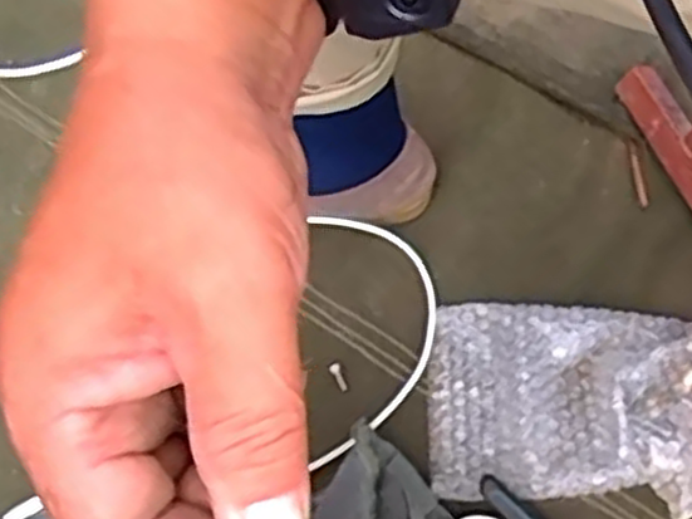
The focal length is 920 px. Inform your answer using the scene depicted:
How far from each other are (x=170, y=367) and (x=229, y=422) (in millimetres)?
22

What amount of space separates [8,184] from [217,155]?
689mm

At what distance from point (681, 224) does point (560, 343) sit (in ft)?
0.461

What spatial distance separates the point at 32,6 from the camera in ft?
2.982

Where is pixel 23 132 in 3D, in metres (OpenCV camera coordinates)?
(-0.285, -0.114, 0.836)

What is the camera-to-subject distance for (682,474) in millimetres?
630

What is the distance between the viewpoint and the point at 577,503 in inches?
25.84

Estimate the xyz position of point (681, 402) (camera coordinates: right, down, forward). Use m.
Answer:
(0.237, 0.101, 0.641)

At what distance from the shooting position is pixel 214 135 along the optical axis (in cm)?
20.1

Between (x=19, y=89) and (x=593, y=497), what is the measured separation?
603mm

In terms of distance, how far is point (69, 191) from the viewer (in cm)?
20.6

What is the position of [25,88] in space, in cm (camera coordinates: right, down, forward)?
(-28.9, -15.6, 84.8)

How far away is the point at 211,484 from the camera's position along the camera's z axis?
0.673ft

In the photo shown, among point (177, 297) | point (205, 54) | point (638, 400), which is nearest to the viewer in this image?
point (177, 297)

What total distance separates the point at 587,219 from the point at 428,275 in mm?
134

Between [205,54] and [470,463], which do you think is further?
[470,463]

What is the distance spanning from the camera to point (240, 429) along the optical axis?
19.8cm

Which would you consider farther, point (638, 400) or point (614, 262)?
point (614, 262)

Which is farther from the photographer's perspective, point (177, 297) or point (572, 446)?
point (572, 446)

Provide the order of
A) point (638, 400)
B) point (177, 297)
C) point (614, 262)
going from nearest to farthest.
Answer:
point (177, 297) < point (638, 400) < point (614, 262)

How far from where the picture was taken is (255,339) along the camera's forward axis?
195 mm

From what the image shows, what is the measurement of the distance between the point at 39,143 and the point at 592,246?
48.6 centimetres

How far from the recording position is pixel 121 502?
20.7 cm
